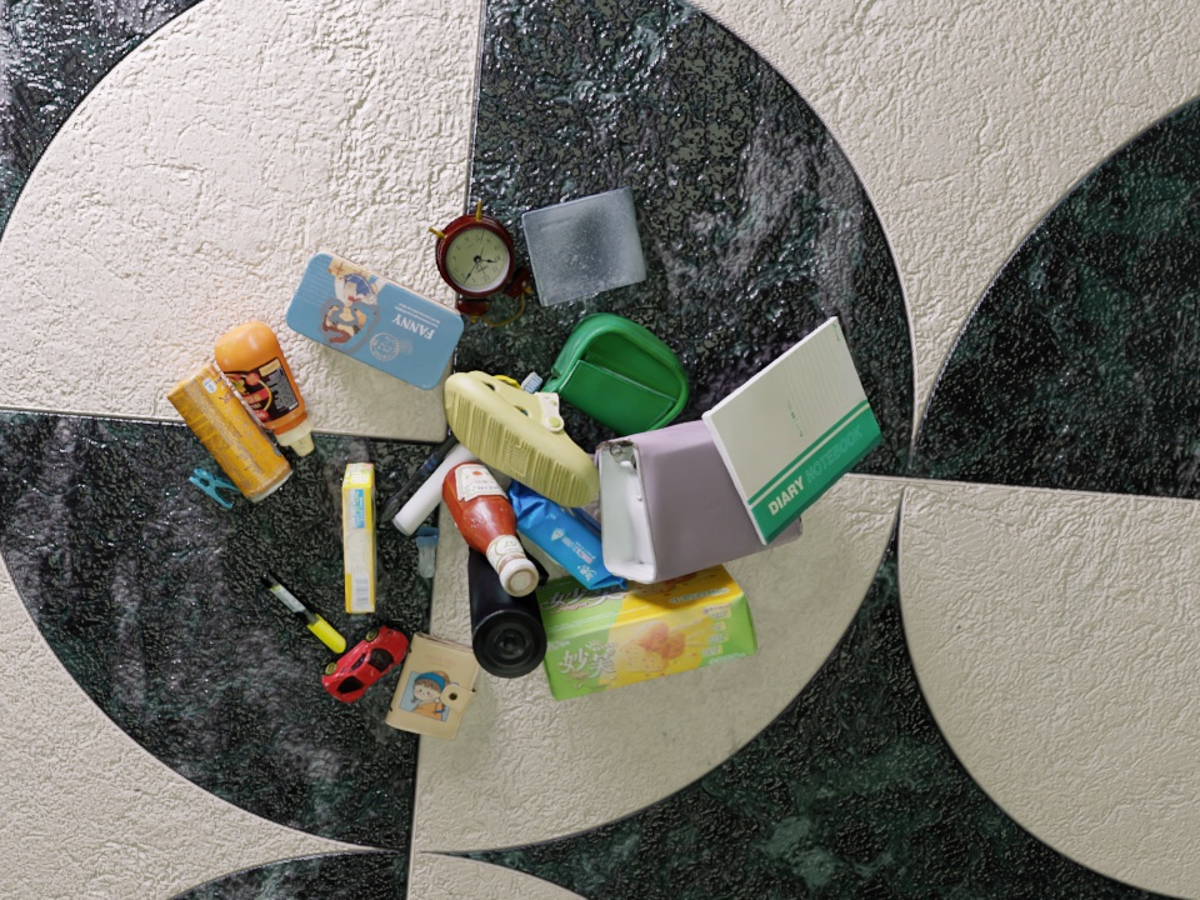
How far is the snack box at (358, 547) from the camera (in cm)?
120.6
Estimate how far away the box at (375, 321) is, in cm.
116.2
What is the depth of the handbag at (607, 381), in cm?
118.1
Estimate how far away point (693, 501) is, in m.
1.109
